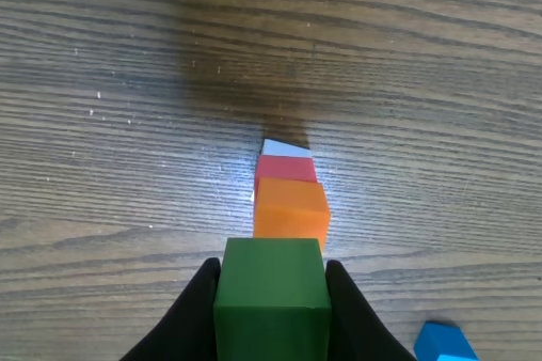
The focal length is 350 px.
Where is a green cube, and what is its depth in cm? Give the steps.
Location: (273, 303)
Edges: (216, 299), (329, 299)
Size in the image = 329 − 216 = 113 px
Real size ≈ 2.7 cm
Distance = focal length × real size / size in the image = 350 × 2.7 / 113 = 8.4 cm
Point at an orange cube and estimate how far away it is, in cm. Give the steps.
Location: (291, 216)
Edges: (255, 205), (329, 217)
Size in the image = √((329 − 255)² + (217 − 205)²) = 75 px
Real size ≈ 2.9 cm
Distance = focal length × real size / size in the image = 350 × 2.9 / 75 = 13.5 cm
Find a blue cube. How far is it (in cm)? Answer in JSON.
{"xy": [441, 345], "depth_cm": 21.7}
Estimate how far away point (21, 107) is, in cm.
18.5
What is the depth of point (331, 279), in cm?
8.8
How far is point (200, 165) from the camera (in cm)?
19.5
